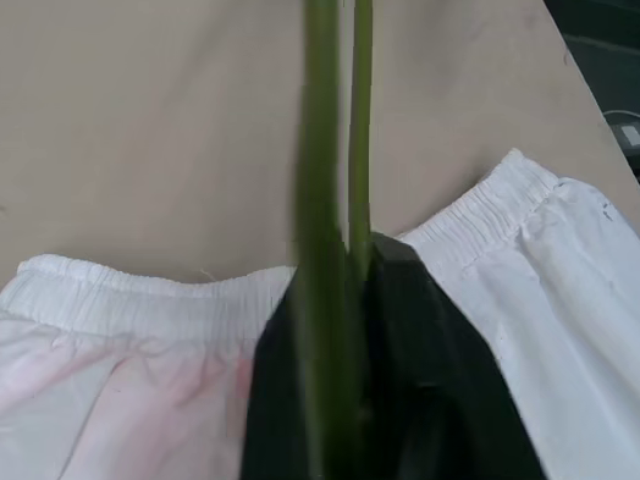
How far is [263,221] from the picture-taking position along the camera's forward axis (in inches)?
8.92

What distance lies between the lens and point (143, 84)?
0.26 meters

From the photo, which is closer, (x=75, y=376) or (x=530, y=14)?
(x=75, y=376)

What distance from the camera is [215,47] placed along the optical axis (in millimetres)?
272

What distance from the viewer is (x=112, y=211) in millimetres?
224

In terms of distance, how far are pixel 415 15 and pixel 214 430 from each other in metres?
0.26

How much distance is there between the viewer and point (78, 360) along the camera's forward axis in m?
0.15

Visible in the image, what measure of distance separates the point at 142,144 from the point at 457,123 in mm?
167

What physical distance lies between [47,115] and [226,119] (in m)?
0.10

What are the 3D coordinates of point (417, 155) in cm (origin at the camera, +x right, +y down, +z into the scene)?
(5.0, -4.4, 24.8)

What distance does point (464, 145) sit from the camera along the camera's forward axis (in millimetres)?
255

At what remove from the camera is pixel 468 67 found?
0.920 ft

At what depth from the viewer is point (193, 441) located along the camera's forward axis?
0.515 ft

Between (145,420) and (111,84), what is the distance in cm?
18.6

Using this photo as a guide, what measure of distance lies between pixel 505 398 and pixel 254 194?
0.592ft

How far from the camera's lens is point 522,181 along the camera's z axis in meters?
0.21

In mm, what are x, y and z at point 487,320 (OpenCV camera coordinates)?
(67, 32, 195)

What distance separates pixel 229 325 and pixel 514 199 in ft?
0.42

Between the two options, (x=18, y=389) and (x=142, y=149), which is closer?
(x=18, y=389)

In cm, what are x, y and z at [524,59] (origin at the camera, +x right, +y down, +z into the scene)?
(12.3, -10.9, 28.7)

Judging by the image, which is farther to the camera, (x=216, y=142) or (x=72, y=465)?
(x=216, y=142)
